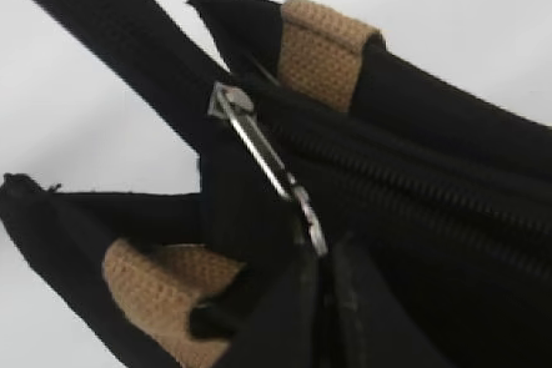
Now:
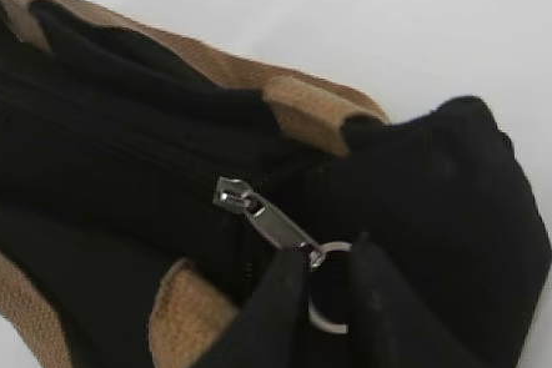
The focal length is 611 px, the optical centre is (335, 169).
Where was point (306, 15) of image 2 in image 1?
[479, 36]
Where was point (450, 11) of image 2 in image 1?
out of view
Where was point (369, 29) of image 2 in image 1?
[550, 57]
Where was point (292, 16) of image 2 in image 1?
[463, 36]
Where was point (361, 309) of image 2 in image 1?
on the gripper
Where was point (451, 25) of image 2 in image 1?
out of view
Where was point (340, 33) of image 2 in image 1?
[517, 58]
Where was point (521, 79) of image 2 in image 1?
out of view
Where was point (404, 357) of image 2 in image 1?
on the gripper
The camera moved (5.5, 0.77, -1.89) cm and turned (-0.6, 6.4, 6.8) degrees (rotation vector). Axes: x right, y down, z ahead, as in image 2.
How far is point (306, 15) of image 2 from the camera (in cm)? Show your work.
In image 1: (479, 36)
Lens distortion: small
With the camera's turn undone = (479, 36) rotated by (0.6, -6.4, -6.8) degrees = (392, 20)
Disparity in x = 392 - 306 = 86 px
Pixels from centre = 392 - 335 = 57 px
Depth = (focal length * move right - pixels from centre * move ahead) / disparity = (611 * 5.5 - 57 * (-1.89)) / 86 = (3360.5 - (-107.73)) / 86 = 3468.23 / 86 = 40.3 cm
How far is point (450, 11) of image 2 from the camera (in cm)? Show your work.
In image 1: out of view, so can't triangulate
Depth by eye ≈ 37.8 cm
